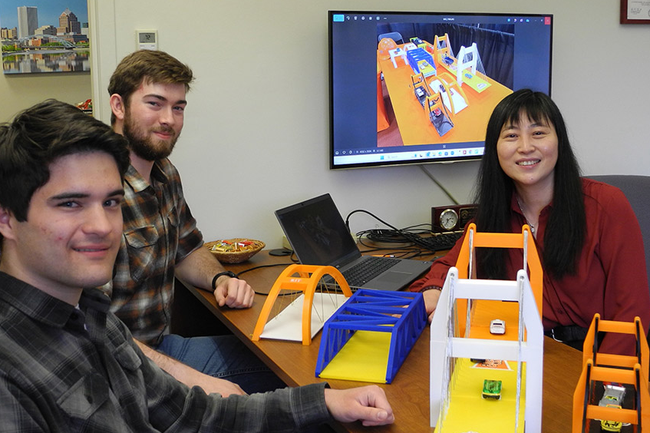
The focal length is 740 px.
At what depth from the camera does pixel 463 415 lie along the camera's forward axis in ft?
3.98

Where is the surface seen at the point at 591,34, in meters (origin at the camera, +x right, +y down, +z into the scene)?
(1.13, -0.78, 3.19)

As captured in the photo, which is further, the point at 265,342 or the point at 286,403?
the point at 265,342

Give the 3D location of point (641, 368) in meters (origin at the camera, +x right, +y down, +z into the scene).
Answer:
(0.49, 0.24, 1.15)

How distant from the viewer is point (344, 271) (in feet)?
7.73

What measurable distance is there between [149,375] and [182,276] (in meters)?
0.98

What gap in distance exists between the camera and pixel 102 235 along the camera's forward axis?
3.59 feet

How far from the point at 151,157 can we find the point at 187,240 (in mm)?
346

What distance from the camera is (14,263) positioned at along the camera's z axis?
1.08 m

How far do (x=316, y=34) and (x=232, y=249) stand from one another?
874 millimetres

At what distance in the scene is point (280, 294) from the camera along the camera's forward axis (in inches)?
84.4

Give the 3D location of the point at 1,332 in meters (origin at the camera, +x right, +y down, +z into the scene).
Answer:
(-0.44, 0.16, 1.00)

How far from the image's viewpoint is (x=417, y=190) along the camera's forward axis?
302cm

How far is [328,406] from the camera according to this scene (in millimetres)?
1337

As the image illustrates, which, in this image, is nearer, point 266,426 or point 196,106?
point 266,426

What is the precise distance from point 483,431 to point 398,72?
1.84 metres

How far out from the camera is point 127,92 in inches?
83.1

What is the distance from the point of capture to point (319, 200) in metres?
2.51

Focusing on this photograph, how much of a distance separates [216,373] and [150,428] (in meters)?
0.85

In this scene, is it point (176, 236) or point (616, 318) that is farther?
point (176, 236)

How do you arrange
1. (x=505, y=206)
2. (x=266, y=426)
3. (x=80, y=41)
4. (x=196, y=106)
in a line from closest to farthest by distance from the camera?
(x=266, y=426) → (x=505, y=206) → (x=196, y=106) → (x=80, y=41)

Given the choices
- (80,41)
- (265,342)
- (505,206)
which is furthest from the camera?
(80,41)

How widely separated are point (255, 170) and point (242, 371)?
88 centimetres
